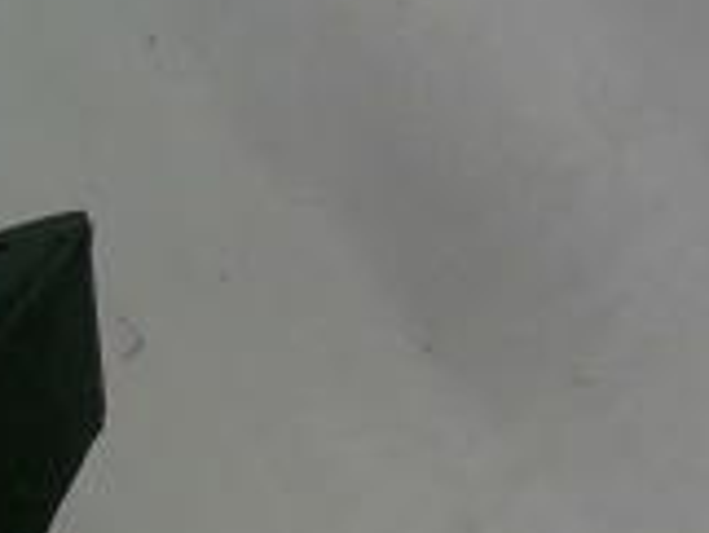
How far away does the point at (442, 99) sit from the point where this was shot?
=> Around 6.3 in
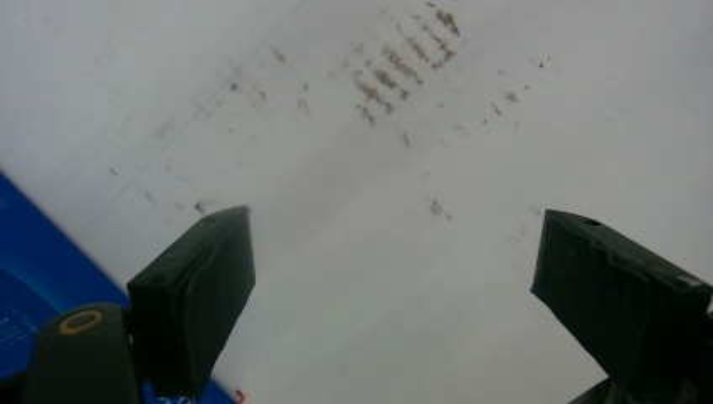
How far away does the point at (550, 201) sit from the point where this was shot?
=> Around 8.5 in
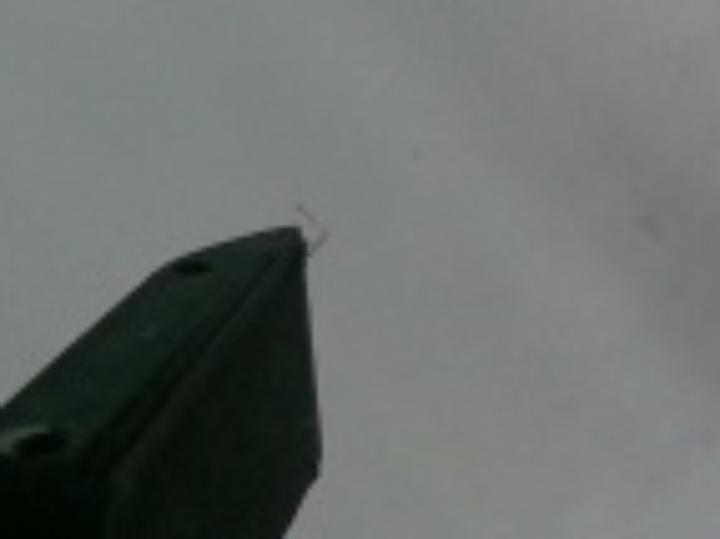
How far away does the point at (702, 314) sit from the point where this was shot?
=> Around 6.6 in
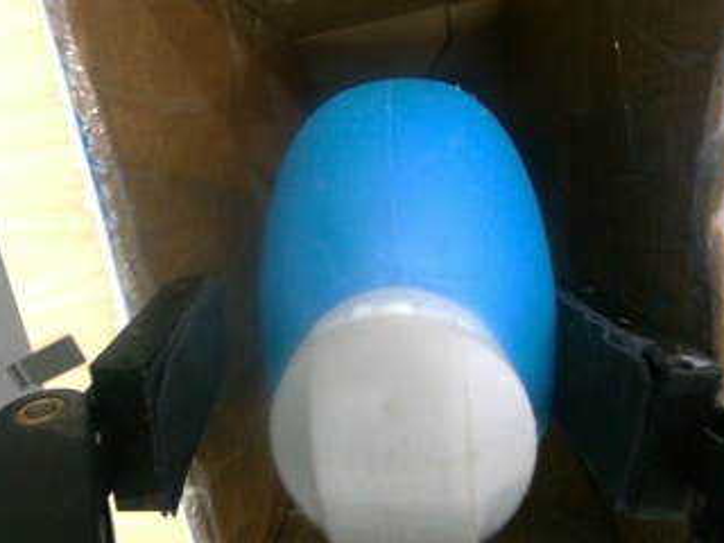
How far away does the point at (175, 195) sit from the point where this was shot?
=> Around 4.1 in
